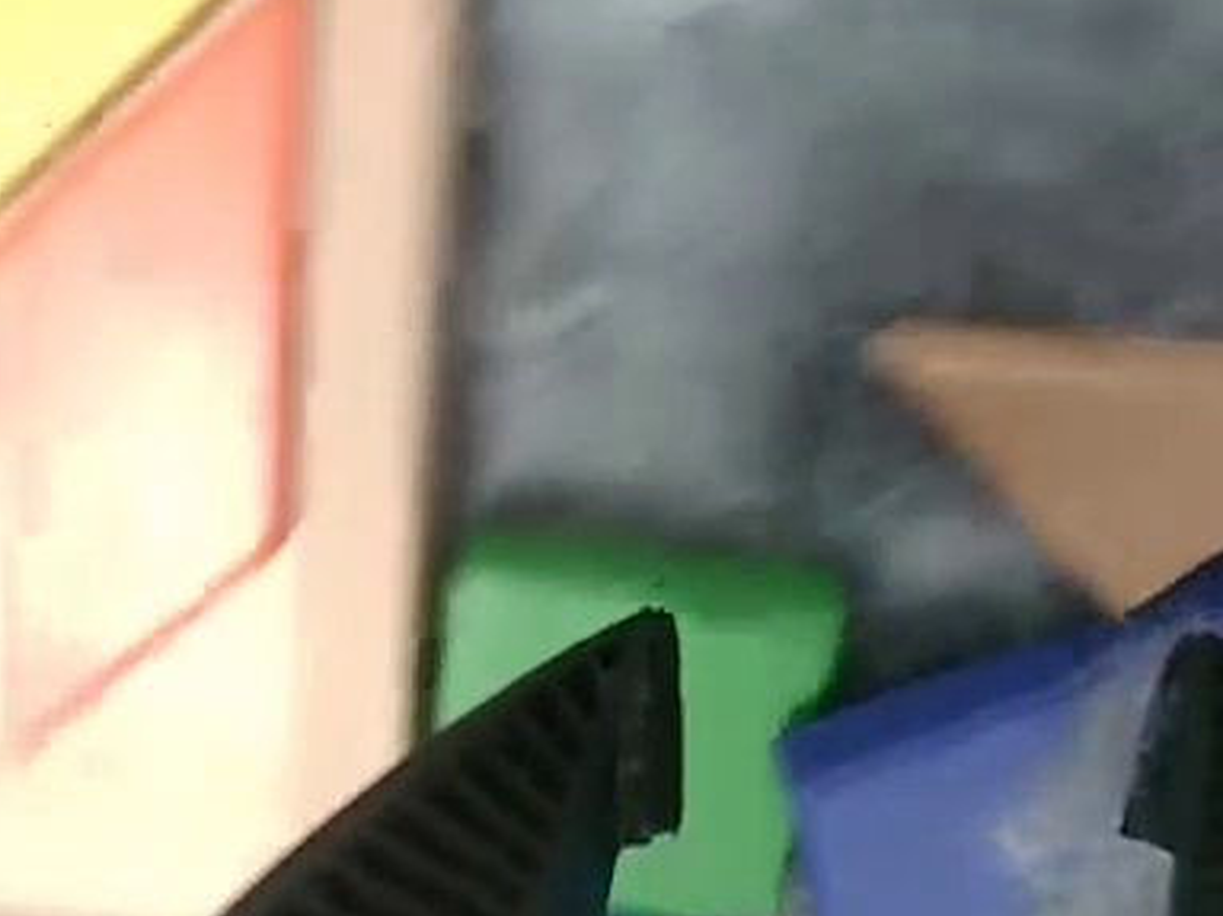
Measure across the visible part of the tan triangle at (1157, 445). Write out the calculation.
Real size: about 2.4 cm
Edge pixels: (1150, 597), (1163, 335)
Size in the image = sqrt((1163 - 1150)^2 + (597 - 335)^2) = 262 px
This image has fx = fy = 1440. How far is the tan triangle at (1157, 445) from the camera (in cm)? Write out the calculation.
Depth = focal length * real size / size in the image = 1440 * 2.4 / 262 = 13.2 cm
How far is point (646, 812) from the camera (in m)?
0.119
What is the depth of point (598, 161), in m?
0.125
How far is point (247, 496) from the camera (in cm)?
13.0
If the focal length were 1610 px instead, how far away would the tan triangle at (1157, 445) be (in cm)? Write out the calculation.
Depth = focal length * real size / size in the image = 1610 * 2.4 / 262 = 14.7 cm
